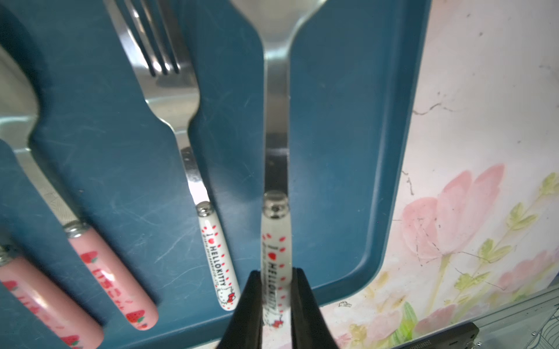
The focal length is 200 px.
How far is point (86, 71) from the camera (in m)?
0.077
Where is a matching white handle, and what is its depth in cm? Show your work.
Pixel: (228, 291)
Opposite edges: (209, 264), (230, 258)
Size in the image = sqrt((230 - 209)^2 + (264 - 258)^2) = 22 px
True size: about 1.4 cm
Depth = focal length * true size / size in the image = 200 * 1.4 / 22 = 12.7 cm
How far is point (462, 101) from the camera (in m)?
0.125
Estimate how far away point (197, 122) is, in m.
0.094
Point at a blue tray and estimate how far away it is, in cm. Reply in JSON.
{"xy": [105, 144], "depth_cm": 8.9}
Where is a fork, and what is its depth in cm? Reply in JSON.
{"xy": [164, 70], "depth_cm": 8.2}
